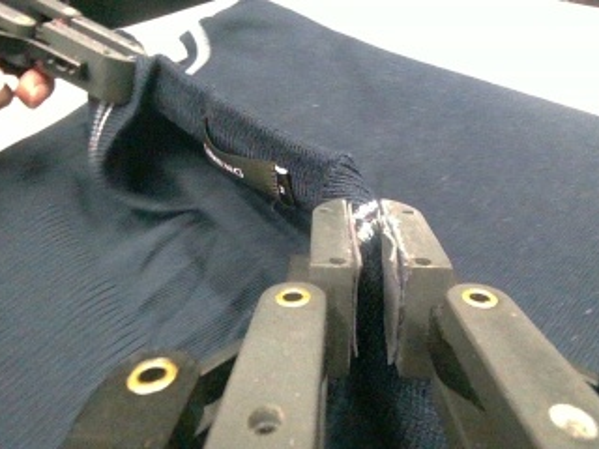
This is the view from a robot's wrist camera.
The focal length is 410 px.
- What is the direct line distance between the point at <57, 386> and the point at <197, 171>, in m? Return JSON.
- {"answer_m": 0.117}
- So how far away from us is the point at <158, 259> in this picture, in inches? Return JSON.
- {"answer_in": 7.7}
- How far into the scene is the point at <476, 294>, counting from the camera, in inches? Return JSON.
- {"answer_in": 2.8}
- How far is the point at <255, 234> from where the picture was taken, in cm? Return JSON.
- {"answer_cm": 19.5}
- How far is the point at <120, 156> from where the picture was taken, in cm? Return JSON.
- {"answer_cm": 21.2}
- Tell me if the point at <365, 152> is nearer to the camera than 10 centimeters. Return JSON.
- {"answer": false}
